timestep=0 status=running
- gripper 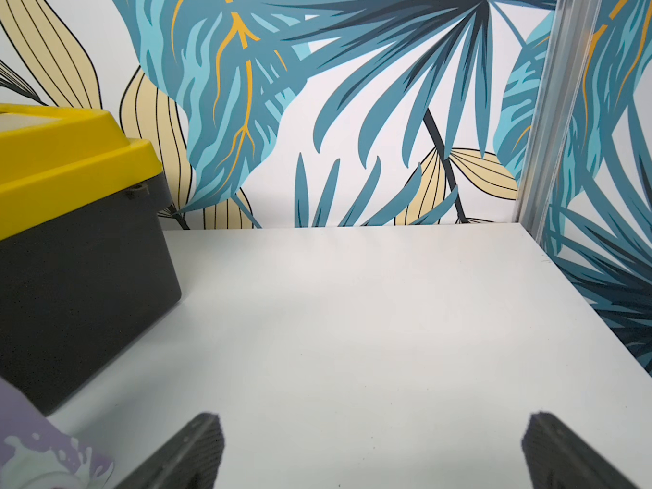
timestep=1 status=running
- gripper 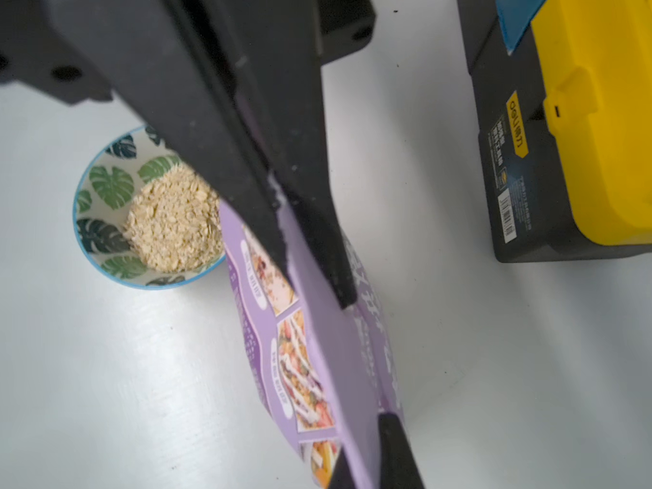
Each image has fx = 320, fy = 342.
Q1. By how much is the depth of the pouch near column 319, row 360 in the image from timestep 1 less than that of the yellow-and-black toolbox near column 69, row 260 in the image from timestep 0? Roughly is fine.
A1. 16 cm

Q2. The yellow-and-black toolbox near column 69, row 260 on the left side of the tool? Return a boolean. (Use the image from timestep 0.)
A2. true

